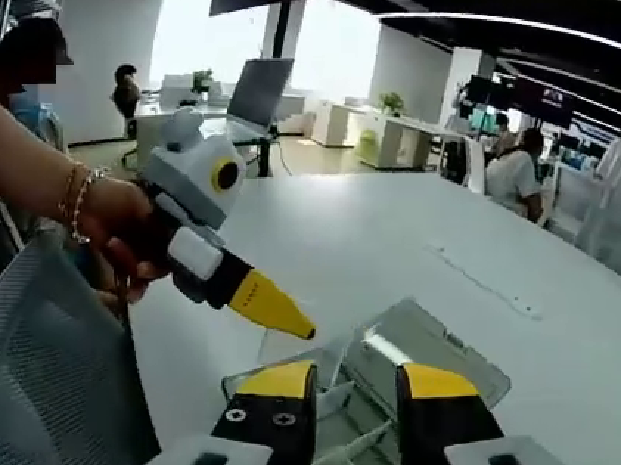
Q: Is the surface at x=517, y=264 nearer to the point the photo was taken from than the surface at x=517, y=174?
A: Yep
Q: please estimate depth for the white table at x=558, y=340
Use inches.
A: 15.4
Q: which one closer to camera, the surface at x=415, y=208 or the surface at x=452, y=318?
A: surface at x=452, y=318
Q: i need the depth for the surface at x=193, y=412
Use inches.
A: 10.2
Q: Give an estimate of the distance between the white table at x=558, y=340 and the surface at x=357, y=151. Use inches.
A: 169.9
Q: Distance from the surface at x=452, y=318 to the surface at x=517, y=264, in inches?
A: 13.2
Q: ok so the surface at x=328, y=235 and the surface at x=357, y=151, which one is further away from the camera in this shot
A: surface at x=357, y=151
